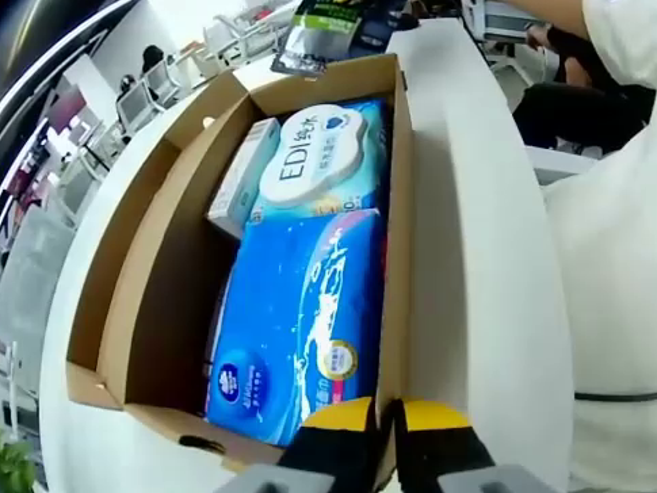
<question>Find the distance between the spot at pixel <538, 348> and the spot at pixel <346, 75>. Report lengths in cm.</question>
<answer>Best guess: 27.0 cm.</answer>
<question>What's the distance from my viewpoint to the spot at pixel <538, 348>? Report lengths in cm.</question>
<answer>Around 13.4 cm.</answer>
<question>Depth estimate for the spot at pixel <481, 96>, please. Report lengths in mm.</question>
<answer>261 mm, roughly.</answer>
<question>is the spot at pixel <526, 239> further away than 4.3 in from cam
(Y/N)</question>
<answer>Y</answer>
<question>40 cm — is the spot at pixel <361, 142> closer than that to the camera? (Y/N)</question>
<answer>Y</answer>
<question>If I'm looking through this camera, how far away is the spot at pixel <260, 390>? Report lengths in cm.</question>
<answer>I'd say 13.0 cm.</answer>
